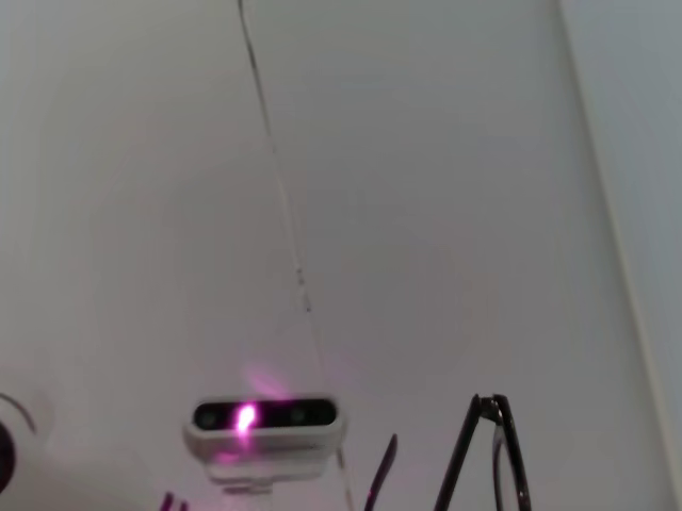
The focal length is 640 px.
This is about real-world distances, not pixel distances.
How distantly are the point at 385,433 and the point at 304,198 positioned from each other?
11.74 inches

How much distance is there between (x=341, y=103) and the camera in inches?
29.80

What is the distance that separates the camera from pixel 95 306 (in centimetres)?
75.2

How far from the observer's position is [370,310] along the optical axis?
0.770m

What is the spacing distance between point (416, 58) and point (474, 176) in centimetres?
15.4

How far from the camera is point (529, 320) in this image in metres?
0.777

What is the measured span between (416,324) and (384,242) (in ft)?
0.348

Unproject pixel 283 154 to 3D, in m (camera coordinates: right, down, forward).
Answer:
(-0.076, -0.120, 0.757)

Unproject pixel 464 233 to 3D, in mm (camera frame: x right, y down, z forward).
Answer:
(138, -28, 770)

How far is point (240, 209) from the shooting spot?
0.758 metres

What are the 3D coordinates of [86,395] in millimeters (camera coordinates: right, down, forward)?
(-303, 161, 754)

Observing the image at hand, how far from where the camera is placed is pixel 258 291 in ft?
2.499

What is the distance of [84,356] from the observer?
2.470 ft

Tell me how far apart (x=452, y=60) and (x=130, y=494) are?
630mm

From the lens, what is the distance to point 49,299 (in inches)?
29.47

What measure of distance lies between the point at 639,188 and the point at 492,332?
22.9cm

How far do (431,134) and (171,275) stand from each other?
0.347 metres

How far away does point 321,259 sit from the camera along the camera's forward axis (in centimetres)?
76.5
